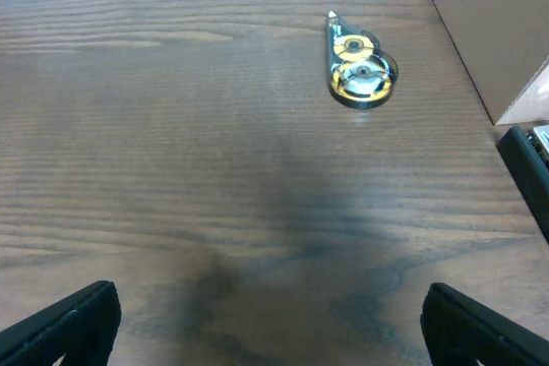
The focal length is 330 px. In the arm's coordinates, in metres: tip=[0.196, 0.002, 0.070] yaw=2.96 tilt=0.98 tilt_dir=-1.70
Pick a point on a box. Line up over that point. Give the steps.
Box: at (522, 39)
Spot straight below the gripper: (279, 330)
Offset right in the picture ≈ 0.144 m
Offset up in the picture ≈ 0.148 m
Picture right, in the arm's axes = (cos(yaw), sin(yaw)) = (cos(2.96), sin(2.96)) = (-0.984, 0.181)
Picture up, in the arm's axes = (-sin(yaw), cos(yaw)) = (-0.181, -0.984)
Move = offset right * picture right + offset up * picture up = 0.144 * (-0.984, 0.181) + 0.148 * (-0.181, -0.984) = (-0.168, -0.120) m
Goal = tip + move = (0.196, 0.002) + (-0.168, -0.120) = (0.028, -0.118) m
Distance to move = sqrt((-0.168)^2 + (-0.120)^2) = 0.206 m
Lined up to begin with (within 0.02 m)? 0.206 >= 0.02, so no
